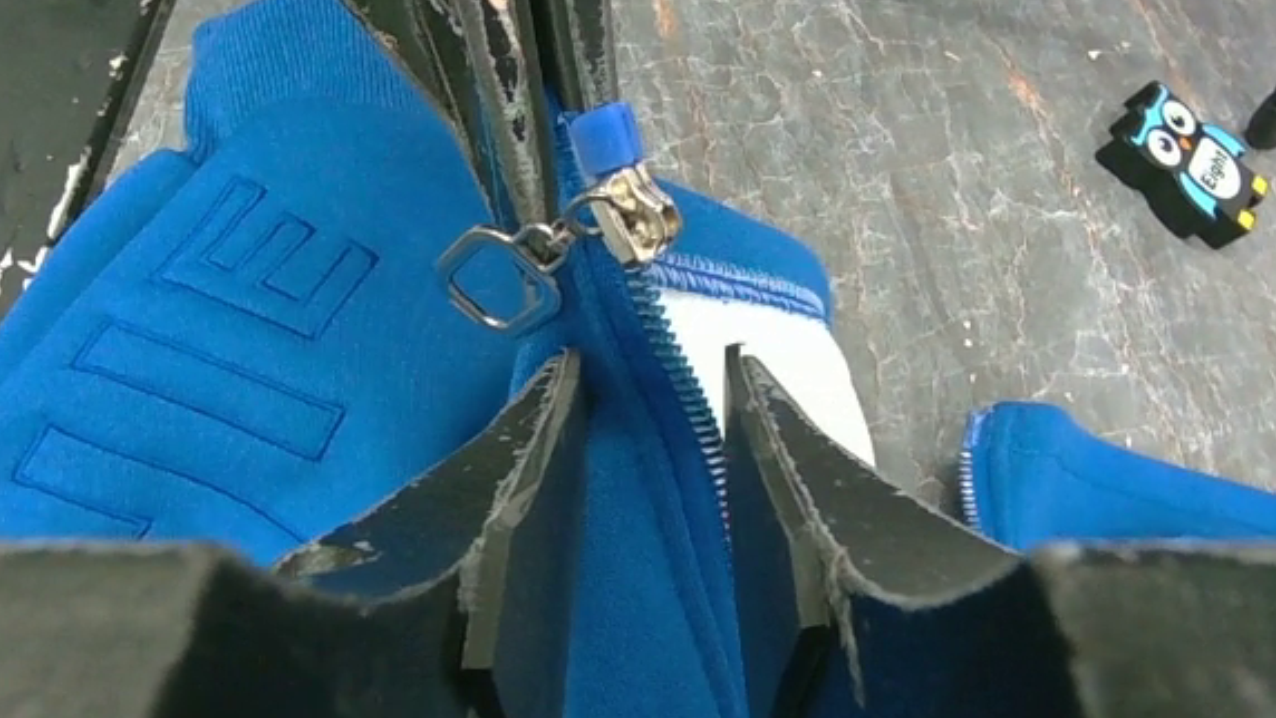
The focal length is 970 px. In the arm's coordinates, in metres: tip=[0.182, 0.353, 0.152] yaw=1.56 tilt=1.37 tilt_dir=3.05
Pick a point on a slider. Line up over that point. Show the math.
Slider: pixel (623, 212)
Where the gripper would land: (480, 543)
Offset right in the image ≈ -0.015 m (measured in the arm's xy plane; from this camera angle, the point appears right of the landing spot)
Offset up in the image ≈ 0.010 m
Image right, in the arm's axes = (cos(yaw), sin(yaw)) = (cos(1.56), sin(1.56)) = (0.011, 1.000)
Image up, in the arm's axes = (-sin(yaw), cos(yaw)) = (-1.000, 0.011)
Move = offset right * image right + offset up * image up = -0.015 * (0.011, 1.000) + 0.010 * (-1.000, 0.011) = (-0.010, -0.015) m
Target = tip + move = (0.182, 0.353) + (-0.010, -0.015) = (0.172, 0.338) m
Length of the move = sqrt((-0.010)^2 + (-0.015)^2) = 0.018 m
Lined up before moving (within 0.02 m)? 0.018 < 0.02, so yes
